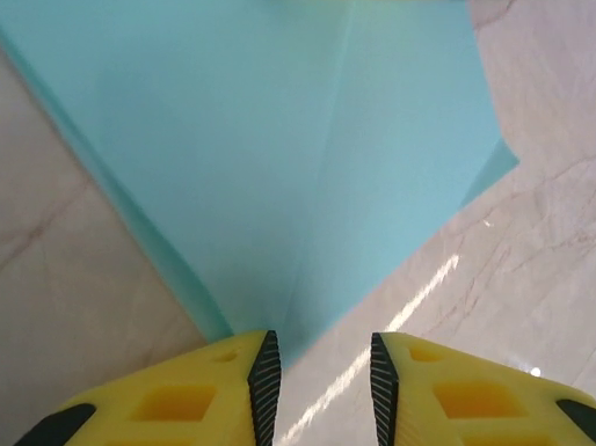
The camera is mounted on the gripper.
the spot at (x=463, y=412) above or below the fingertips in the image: below
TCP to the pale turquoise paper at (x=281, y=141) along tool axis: 16mm
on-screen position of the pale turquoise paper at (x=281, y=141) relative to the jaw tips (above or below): above
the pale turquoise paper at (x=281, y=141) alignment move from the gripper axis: left 8mm, up 40mm
